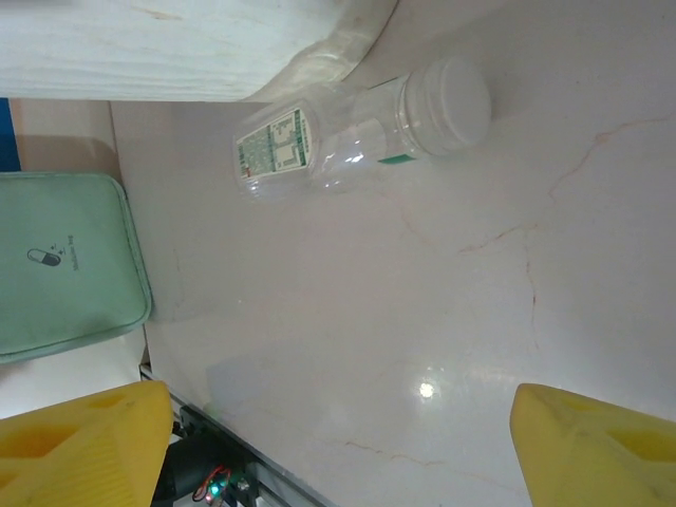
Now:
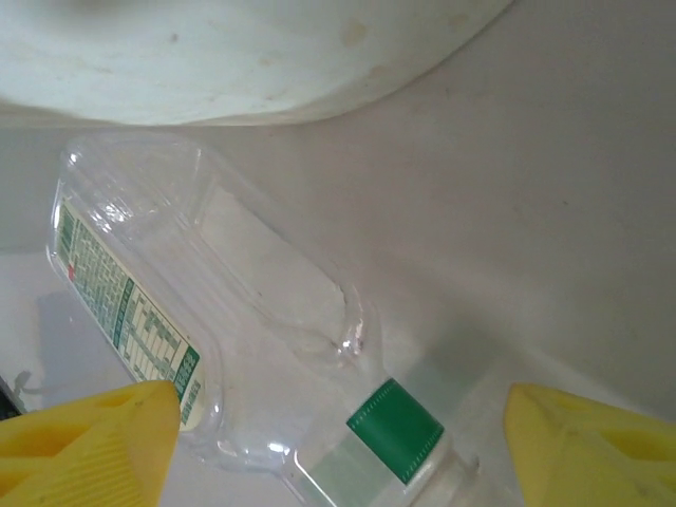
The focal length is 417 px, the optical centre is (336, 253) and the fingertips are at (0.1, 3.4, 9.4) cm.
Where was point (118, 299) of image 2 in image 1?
[267, 142]
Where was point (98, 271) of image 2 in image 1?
[257, 145]
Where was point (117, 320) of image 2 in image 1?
[270, 153]
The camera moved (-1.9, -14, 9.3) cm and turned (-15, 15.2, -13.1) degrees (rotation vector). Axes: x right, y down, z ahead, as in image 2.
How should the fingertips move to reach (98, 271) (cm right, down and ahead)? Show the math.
Same point in image 1: (257, 145)
Lens distortion: small
Corrected for the turn = (257, 145) rotated by (15, -15.2, 13.1) degrees = (163, -33)
Shift in y = -33 - 271 = -304 px
Pixels from centre = -33 - 253 = -286 px
Depth = (focal length · move down - pixels from centre · move ahead) / shift = (417 · (-14) - (-286) · 9.3) / (-304) = (-5838 - (-2659.8)) / (-304) = -3178.2 / (-304) = 10.5 cm
Right of the camera = (x - centre x) · depth / focal length = (98 - 336) · 10.5 / 417 = -6.0 cm
Down from the camera = (y - centre y) · depth / focal length = (271 - 253) · 10.5 / 417 = 0.5 cm
From the fingertips = (right, down, depth) - fingertips = (-6.0, 0.5, 10.5) - (0.1, 3.4, 9.4) = (-6.1, -2.9, 1.1) cm
Would the fingertips close on that exact spot? no
